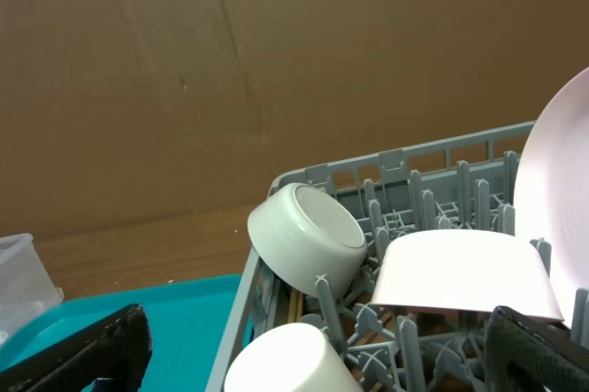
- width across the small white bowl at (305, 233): 10.3 cm
